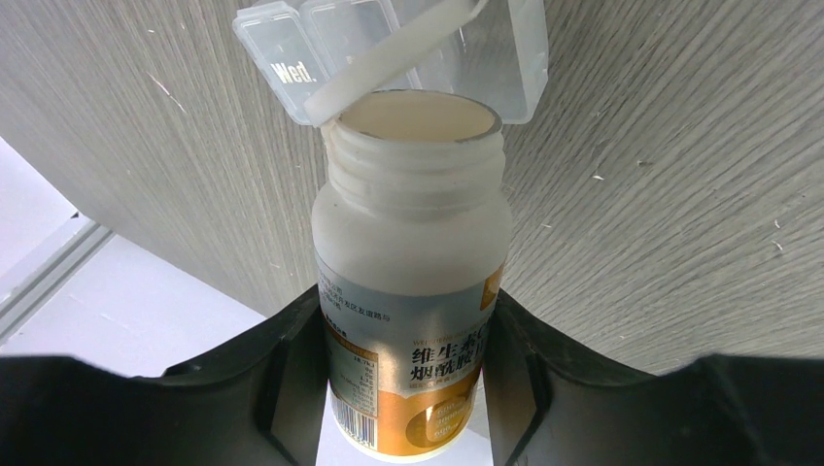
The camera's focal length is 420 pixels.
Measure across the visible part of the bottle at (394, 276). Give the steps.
Physical span ≈ 4.3 cm
Opposite edges: (319, 285), (502, 265)
Apparent span = √((502 - 319)² + (285 - 265)²) = 184 px
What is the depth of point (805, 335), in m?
0.151
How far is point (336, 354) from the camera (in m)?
0.110
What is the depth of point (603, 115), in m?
0.119
